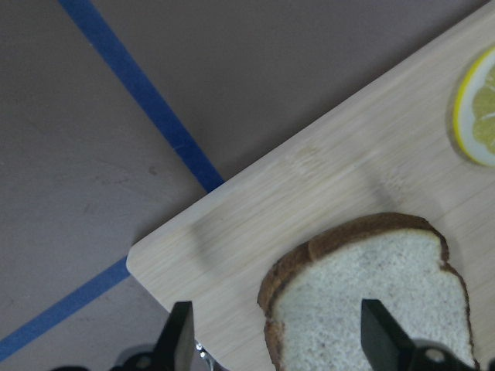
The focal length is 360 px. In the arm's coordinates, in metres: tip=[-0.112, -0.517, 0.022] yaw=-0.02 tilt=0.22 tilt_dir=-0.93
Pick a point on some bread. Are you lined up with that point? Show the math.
Bread: at (389, 256)
Where the gripper would land: (271, 303)
Offset right in the picture ≈ 0.056 m
Offset up in the picture ≈ 0.019 m
Picture right, in the arm's axes = (cos(yaw), sin(yaw)) = (cos(-0.02), sin(-0.02)) = (1.000, -0.020)
Picture up, in the arm's axes = (-sin(yaw), cos(yaw)) = (0.020, 1.000)
Move = offset right × picture right + offset up × picture up = 0.056 × (1.000, -0.020) + 0.019 × (0.020, 1.000) = (0.056, 0.018) m
Target = tip + move = (-0.112, -0.517) + (0.056, 0.018) = (-0.056, -0.499) m
Length of the move = √(0.056² + 0.018²) = 0.059 m
Lined up (within 0.02 m)? 0.059 ≥ 0.02, so no
